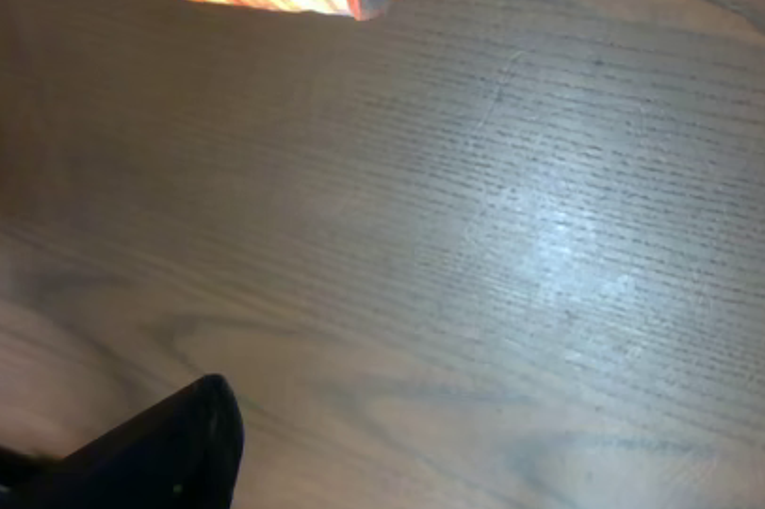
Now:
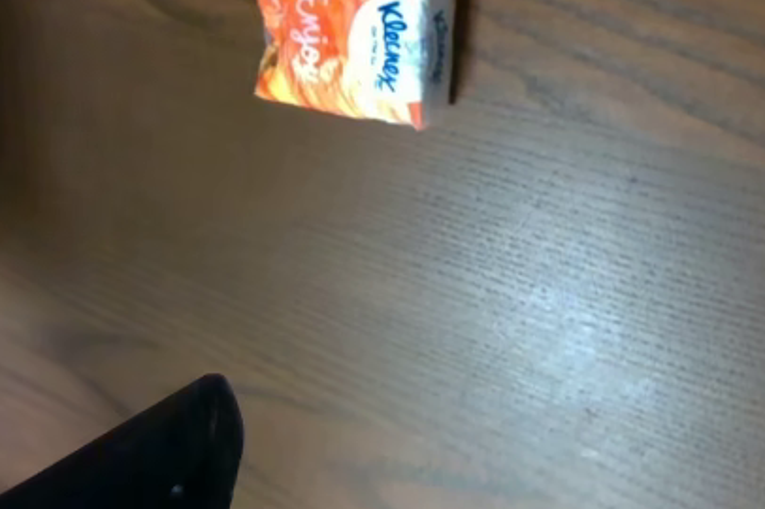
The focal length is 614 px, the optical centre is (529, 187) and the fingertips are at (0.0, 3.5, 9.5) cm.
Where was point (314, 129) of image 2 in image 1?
[253, 33]
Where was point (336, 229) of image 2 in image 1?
[290, 142]
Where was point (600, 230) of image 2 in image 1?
[566, 121]
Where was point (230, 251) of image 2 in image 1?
[186, 176]
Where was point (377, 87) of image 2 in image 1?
out of view
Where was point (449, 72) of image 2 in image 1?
out of view
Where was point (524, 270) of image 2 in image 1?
[491, 171]
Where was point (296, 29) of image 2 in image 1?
out of view
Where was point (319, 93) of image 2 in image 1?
out of view
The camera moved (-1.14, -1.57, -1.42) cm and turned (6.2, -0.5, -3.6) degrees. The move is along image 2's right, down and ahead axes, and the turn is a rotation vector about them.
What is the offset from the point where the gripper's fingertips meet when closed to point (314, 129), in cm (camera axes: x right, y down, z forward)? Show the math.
Same point in image 1: (253, 33)
Lens distortion: small
Without the rotation = (253, 33) rotated by (-6.2, 0.5, 3.6) degrees = (273, 86)
Disparity in y = 86 - 129 = -43 px
Pixels from centre = 86 - 187 = -101 px
Depth = (focal length * move down - pixels from centre * move ahead) / disparity = (614 * (-1.57) - (-101) * (-1.42)) / (-43) = (-963.98 - 143.42) / (-43) = -1107.4 / (-43) = 25.8 cm
Right of the camera = (x - centre x) * depth / focal length = (314 - 529) * 25.8 / 614 = -9.0 cm
Down from the camera = (y - centre y) * depth / focal length = (129 - 187) * 25.8 / 614 = -2.4 cm
Offset = (right, down, depth) - fingertips = (-9.0, -2.4, 25.8) - (0.0, 3.5, 9.5) = (-9.0, -5.9, 16.3) cm
Would the fingertips close on that exact spot? no
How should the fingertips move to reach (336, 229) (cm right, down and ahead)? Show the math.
Same point in image 1: (290, 142)
Lens distortion: small
Without the rotation = (290, 142) rotated by (-6.2, 0.5, 3.6) degrees = (298, 194)
Disparity in x = 298 - 336 = -38 px
Pixels from centre = 298 - 529 = -231 px
Depth = (focal length * move right - pixels from centre * move ahead) / disparity = (614 * (-1.14) - (-231) * (-1.42)) / (-38) = (-699.96 - 328.02) / (-38) = -1027.98 / (-38) = 27.1 cm
Right of the camera = (x - centre x) * depth / focal length = (336 - 529) * 27.1 / 614 = -8.5 cm
Down from the camera = (y - centre y) * depth / focal length = (229 - 187) * 27.1 / 614 = 1.9 cm
Offset = (right, down, depth) - fingertips = (-8.5, 1.9, 27.1) - (0.0, 3.5, 9.5) = (-8.5, -1.6, 17.6) cm
Would the fingertips close on that exact spot? no
